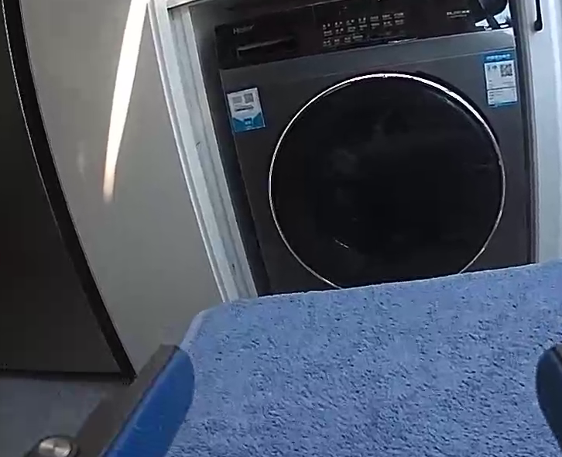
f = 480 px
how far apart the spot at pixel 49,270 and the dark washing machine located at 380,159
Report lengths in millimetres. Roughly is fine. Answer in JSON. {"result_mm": 882}
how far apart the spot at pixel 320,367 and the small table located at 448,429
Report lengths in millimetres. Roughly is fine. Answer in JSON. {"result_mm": 145}
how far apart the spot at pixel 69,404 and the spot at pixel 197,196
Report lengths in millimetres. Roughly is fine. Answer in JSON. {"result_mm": 794}
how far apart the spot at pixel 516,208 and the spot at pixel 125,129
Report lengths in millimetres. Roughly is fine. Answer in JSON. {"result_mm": 826}
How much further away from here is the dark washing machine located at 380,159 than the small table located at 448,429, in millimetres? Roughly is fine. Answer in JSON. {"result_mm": 566}
